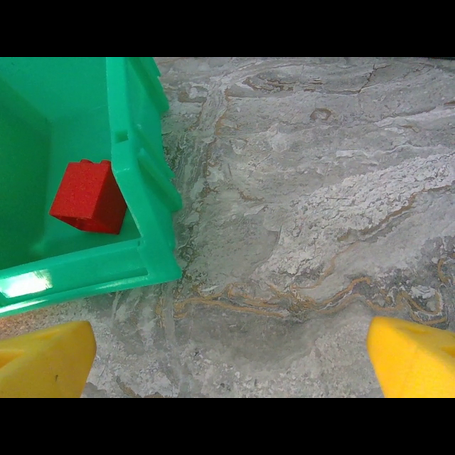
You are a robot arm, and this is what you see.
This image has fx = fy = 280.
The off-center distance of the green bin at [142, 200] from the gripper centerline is 4.0 centimetres to the left.
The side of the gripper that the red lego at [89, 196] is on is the left.
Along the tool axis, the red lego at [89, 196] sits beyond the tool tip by 9.4 centimetres.
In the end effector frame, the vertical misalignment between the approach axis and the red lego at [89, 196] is 1.6 centimetres up.
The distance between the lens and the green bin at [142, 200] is 12.6 centimetres.
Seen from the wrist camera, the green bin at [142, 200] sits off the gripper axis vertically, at 3.0 centimetres up.
